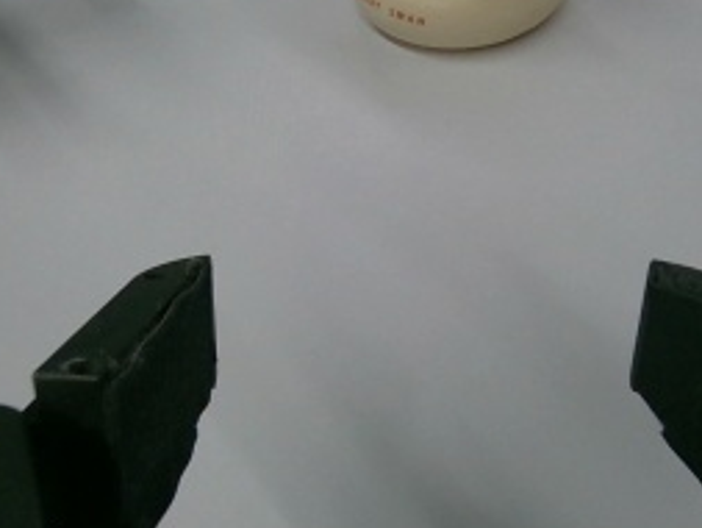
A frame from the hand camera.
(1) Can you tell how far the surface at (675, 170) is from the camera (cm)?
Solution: 21.5 cm
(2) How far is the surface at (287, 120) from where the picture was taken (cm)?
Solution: 26.1 cm
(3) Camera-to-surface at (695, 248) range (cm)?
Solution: 19.5 cm
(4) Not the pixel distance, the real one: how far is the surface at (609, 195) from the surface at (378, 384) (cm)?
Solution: 10.7 cm
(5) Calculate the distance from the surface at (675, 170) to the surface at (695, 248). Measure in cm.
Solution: 3.5 cm
